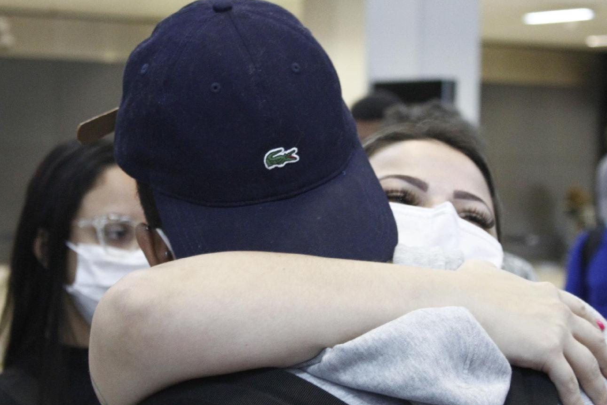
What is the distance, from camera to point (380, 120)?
3.91 m

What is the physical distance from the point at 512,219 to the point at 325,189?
1567 centimetres

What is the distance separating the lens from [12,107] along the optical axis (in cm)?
1342

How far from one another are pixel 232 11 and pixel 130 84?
0.11 meters

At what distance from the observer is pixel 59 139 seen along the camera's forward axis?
13.3 m

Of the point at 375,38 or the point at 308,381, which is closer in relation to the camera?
the point at 308,381

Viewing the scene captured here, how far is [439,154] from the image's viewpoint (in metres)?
1.22

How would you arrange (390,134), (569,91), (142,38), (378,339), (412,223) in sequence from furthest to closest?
(569,91)
(142,38)
(390,134)
(412,223)
(378,339)

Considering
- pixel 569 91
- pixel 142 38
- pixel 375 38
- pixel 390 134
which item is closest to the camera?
pixel 390 134

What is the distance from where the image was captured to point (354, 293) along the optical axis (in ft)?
2.78

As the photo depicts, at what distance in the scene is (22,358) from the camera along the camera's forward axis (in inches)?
72.0

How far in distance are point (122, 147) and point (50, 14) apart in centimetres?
1301

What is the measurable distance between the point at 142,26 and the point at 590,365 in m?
13.4

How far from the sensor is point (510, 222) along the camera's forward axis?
15928mm

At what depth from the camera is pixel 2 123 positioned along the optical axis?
44.0 ft

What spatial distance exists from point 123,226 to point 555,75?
15.7 meters

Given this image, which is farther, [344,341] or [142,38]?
[142,38]

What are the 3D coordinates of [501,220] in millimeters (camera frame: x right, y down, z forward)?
(276, 26, 1387)

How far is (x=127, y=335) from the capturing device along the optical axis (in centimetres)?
82

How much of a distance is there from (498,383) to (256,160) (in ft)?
0.91

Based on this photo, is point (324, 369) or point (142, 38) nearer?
point (324, 369)

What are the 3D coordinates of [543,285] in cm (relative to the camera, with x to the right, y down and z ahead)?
(25, 9, 102)

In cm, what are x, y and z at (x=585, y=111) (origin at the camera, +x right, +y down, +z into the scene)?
(485, -157, 1711)
